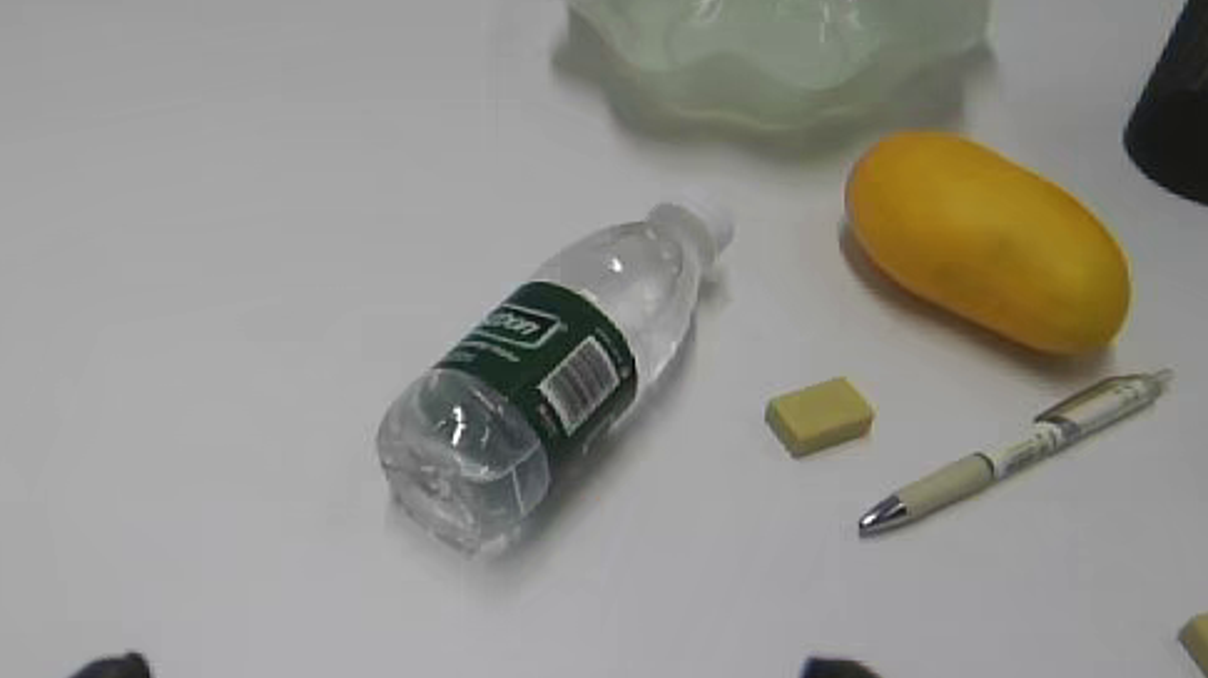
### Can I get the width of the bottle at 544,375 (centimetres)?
5.9 cm

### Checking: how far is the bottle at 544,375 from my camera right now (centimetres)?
39.8 cm

